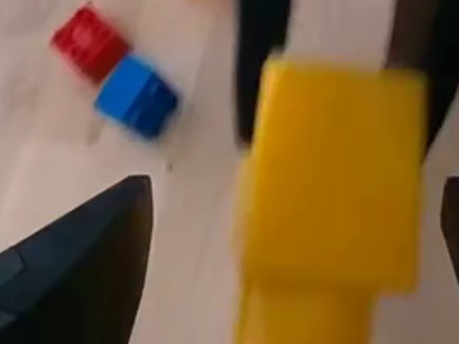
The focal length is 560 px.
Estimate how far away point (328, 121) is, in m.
0.094
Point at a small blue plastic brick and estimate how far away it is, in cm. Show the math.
Pixel: (137, 99)
Endpoints: (107, 78), (170, 114)
Apparent size = √((170 − 107)² + (114 − 78)²) = 73 px
Actual size ≈ 3.7 cm
Distance from the camera = focal length × actual size ÷ apparent size = 560 × 3.7 ÷ 73 = 28.4 cm
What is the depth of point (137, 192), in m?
0.098
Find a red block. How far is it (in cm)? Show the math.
Pixel: (87, 38)
Endpoints: (73, 61), (110, 25)
Apparent size = √((110 − 73)² + (61 − 25)²) = 52 px
Actual size ≈ 2.8 cm
Distance from the camera = focal length × actual size ÷ apparent size = 560 × 2.8 ÷ 52 = 30.2 cm
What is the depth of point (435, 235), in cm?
23.5
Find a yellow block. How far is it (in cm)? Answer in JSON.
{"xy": [329, 201], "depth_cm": 9.3}
